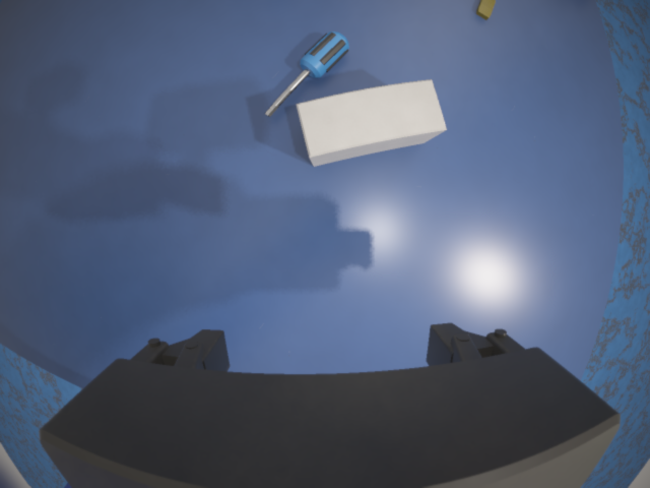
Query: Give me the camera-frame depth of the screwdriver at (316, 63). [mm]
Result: 203 millimeters
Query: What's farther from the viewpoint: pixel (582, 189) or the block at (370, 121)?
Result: pixel (582, 189)
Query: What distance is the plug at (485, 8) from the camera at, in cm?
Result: 20.1 centimeters
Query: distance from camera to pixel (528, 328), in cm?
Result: 25.7 centimeters
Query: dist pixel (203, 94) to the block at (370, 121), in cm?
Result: 15.9 centimeters
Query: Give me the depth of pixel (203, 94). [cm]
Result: 22.9 centimeters
